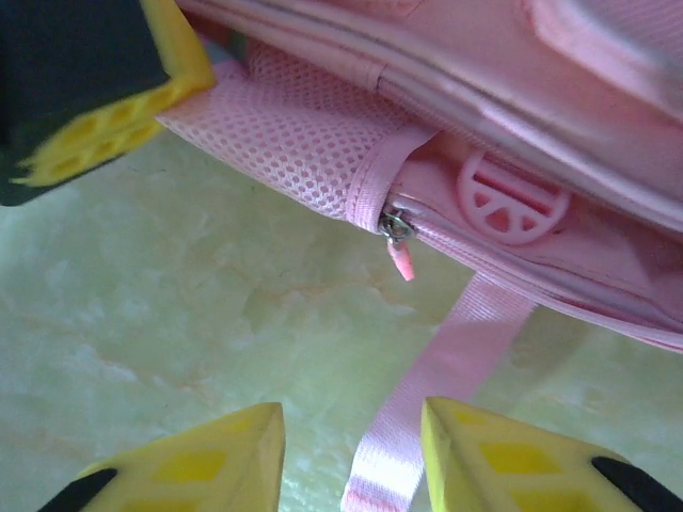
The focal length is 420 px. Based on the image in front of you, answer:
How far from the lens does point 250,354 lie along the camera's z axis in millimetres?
186

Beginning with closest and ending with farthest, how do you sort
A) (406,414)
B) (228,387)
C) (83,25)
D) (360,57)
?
(83,25), (360,57), (406,414), (228,387)

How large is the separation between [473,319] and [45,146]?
0.488ft

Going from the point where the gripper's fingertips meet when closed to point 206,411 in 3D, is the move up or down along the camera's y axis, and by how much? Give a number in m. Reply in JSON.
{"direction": "down", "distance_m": 0.033}

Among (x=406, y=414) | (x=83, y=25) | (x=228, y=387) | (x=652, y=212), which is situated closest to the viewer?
(x=83, y=25)

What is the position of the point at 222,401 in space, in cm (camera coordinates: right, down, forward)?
(-5.4, 6.5, 18.5)

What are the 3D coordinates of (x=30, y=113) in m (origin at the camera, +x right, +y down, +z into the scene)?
(-0.062, -0.028, 0.081)

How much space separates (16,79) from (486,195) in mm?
116

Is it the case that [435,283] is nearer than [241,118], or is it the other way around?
[241,118]

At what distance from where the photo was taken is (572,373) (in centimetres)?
16.1

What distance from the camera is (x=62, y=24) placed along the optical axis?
87 millimetres

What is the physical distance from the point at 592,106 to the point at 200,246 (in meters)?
0.165

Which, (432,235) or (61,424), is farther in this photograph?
(61,424)

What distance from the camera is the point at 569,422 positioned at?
159 millimetres

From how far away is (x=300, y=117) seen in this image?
12.8cm

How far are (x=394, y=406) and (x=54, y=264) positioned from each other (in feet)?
0.601

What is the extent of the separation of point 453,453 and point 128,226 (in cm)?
19.3

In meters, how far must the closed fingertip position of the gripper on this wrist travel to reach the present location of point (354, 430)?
0.088

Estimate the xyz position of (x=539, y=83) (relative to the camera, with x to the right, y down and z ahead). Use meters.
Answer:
(0.056, -0.050, 0.118)

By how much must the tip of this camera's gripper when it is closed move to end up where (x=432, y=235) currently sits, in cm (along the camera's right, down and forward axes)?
(2.4, -4.3, 3.0)

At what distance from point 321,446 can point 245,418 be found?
0.103m

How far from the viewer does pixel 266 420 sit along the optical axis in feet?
0.262

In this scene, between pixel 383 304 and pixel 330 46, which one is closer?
pixel 330 46

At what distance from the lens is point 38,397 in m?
0.201

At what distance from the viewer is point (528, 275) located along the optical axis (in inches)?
4.60

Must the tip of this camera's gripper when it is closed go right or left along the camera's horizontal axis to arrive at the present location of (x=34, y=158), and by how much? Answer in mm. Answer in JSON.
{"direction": "left", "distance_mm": 72}

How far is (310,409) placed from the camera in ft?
0.582
